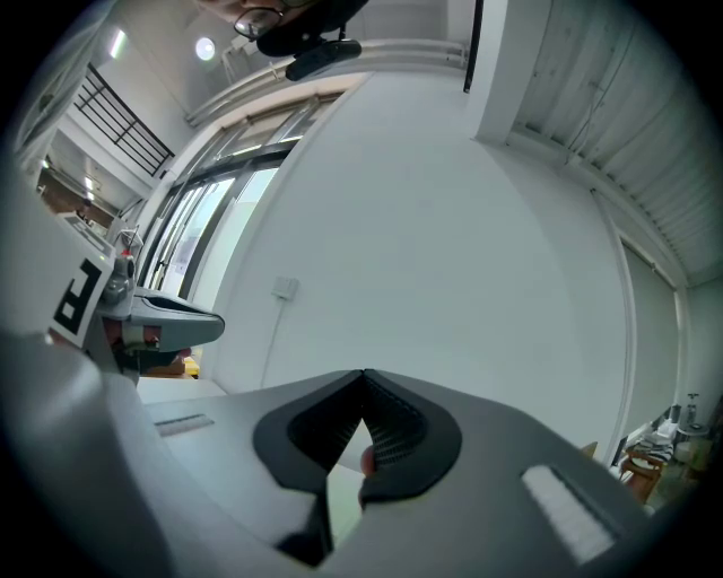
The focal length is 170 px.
farther target (the spot at pixel (363, 283), the spot at pixel (208, 228)): The spot at pixel (208, 228)
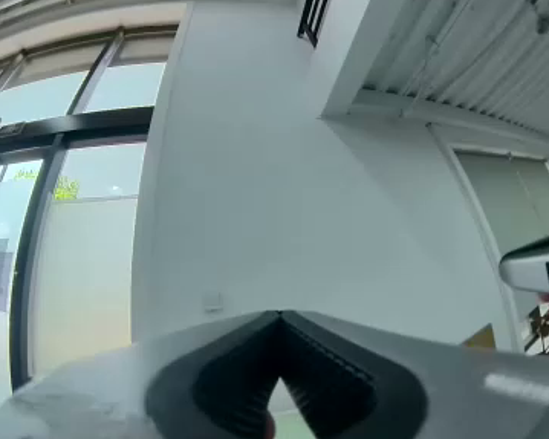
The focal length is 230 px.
farther target (the spot at pixel (422, 152), the spot at pixel (302, 269)): The spot at pixel (422, 152)
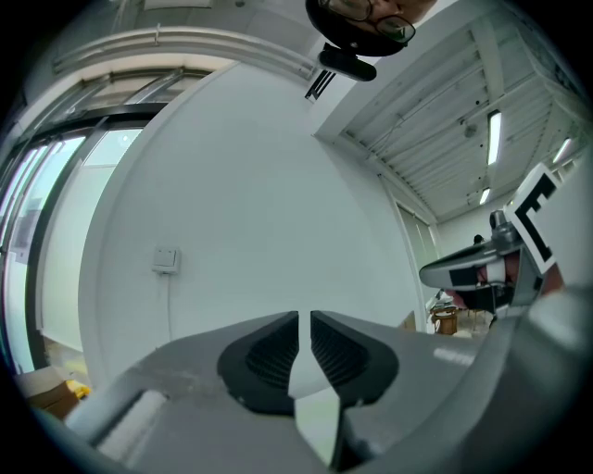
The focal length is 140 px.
farther target (the spot at pixel (219, 189), the spot at pixel (379, 219)): The spot at pixel (379, 219)
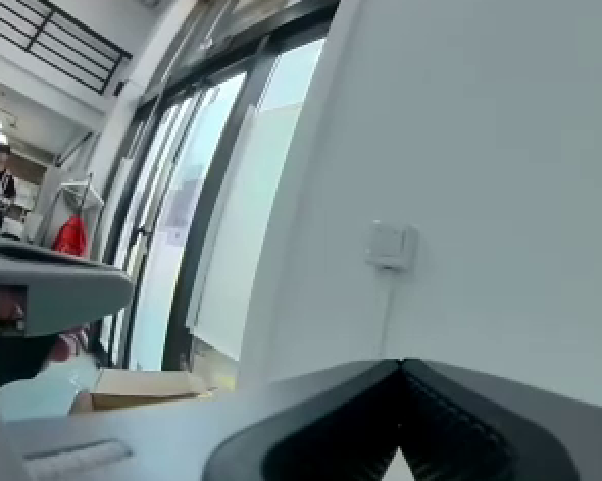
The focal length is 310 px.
farther target (the spot at pixel (296, 102), the spot at pixel (158, 35)): The spot at pixel (158, 35)
